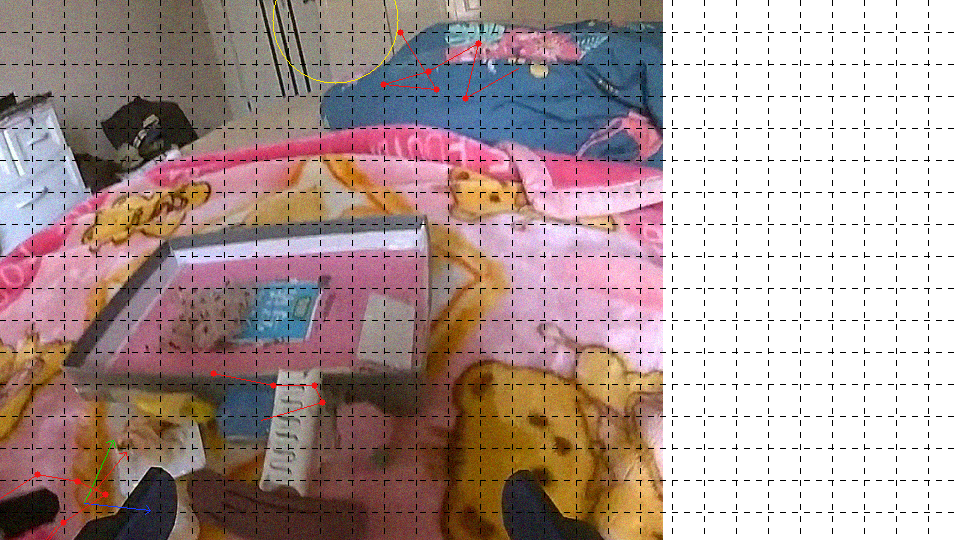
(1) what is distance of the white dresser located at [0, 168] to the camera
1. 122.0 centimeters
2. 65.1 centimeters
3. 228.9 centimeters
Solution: 1. 122.0 centimeters
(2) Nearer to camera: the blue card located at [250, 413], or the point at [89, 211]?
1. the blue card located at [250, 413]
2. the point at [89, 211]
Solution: 1. the blue card located at [250, 413]
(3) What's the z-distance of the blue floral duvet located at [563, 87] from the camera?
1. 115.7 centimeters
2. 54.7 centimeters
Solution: 2. 54.7 centimeters
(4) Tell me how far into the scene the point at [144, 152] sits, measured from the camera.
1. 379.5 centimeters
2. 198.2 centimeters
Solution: 2. 198.2 centimeters
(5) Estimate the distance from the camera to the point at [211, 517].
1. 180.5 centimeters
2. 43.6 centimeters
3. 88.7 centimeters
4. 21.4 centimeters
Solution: 4. 21.4 centimeters
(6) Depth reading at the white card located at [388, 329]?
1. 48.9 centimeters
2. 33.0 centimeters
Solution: 2. 33.0 centimeters
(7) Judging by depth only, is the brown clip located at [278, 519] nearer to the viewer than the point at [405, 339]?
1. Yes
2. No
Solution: 1. Yes
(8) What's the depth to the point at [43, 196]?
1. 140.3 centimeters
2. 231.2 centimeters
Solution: 1. 140.3 centimeters
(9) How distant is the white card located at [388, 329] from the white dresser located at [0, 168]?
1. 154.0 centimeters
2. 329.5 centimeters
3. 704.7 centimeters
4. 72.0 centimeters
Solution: 1. 154.0 centimeters
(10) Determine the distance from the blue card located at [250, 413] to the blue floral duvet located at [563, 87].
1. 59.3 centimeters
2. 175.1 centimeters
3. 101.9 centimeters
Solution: 1. 59.3 centimeters
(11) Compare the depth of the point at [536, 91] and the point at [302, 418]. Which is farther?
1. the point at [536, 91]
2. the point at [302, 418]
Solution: 1. the point at [536, 91]
